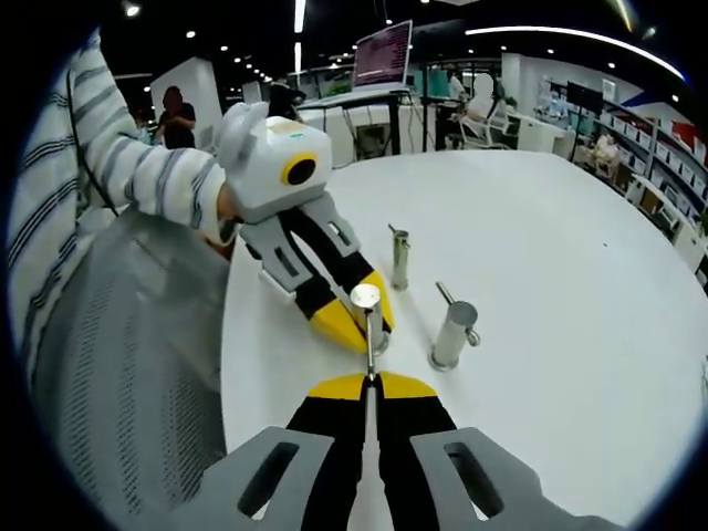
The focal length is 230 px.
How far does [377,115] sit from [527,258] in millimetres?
1917

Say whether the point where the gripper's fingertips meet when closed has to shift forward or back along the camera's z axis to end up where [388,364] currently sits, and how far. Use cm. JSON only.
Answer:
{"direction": "forward", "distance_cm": 5.0}

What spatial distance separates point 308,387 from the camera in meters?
0.16

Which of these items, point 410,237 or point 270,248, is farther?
point 410,237

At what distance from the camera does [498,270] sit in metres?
0.24

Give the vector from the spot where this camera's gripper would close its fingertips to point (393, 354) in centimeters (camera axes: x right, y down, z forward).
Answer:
(1.9, 0.7, 5.6)

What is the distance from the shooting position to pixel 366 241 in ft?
0.96

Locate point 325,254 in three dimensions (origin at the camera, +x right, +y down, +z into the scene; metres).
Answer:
(-0.032, -0.012, 0.189)

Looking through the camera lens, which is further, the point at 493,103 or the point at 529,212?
the point at 493,103

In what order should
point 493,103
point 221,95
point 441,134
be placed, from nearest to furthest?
point 493,103
point 441,134
point 221,95

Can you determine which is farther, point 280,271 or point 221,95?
point 221,95

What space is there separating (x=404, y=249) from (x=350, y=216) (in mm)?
167

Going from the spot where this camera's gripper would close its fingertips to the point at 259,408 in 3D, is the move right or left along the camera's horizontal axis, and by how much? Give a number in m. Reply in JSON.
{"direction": "left", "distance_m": 0.089}

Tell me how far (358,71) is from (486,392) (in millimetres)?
980

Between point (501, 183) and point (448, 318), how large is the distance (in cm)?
42.4

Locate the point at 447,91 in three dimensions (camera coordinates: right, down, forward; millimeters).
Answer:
(628, -1369, 1329)

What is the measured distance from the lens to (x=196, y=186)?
0.18 meters

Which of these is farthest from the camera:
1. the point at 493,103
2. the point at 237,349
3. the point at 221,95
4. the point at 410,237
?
the point at 221,95

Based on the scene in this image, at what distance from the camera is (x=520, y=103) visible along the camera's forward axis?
10.945 feet

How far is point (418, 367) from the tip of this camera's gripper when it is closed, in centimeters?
6.0

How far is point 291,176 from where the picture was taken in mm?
138

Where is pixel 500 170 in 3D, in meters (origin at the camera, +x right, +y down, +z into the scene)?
(0.330, -0.242, 0.468)

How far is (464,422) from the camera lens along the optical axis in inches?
5.22

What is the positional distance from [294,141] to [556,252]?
34.1 centimetres

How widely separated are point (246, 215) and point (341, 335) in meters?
0.11

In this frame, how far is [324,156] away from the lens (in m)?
0.14

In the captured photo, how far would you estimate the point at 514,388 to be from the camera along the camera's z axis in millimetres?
142
